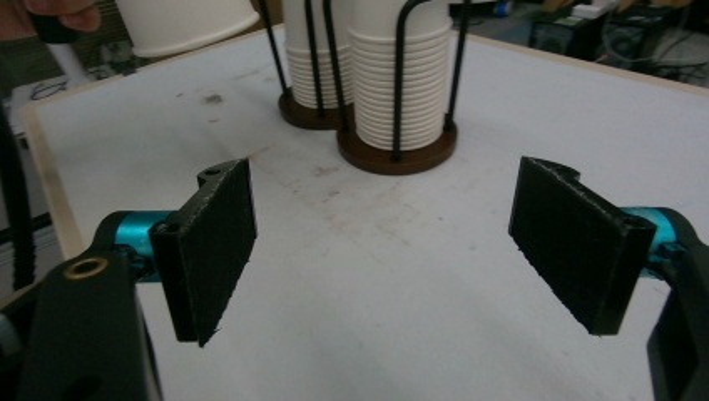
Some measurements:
From this vantage point, how far off is the stacks located at (423, 89)? Report lengths in cm.
Answer: 26.7 cm
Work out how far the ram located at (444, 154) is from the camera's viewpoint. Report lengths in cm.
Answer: not found
